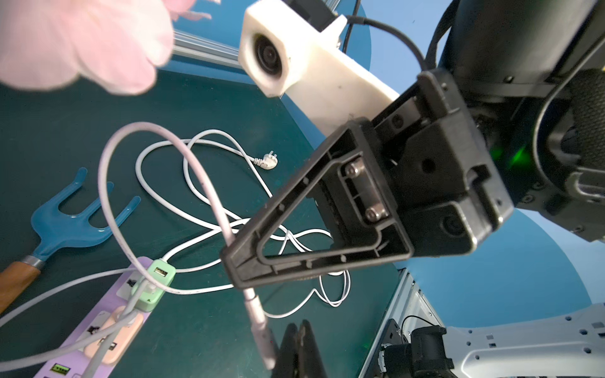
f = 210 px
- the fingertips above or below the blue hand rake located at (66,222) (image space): Below.
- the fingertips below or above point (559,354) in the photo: Above.
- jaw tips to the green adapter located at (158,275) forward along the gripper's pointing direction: 4.3 in.
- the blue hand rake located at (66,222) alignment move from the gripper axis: 10.7 in left, then 1.5 in down.
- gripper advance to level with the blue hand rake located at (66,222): 5.9 in.
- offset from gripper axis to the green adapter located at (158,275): 5.9 in left, then 3.0 in down.
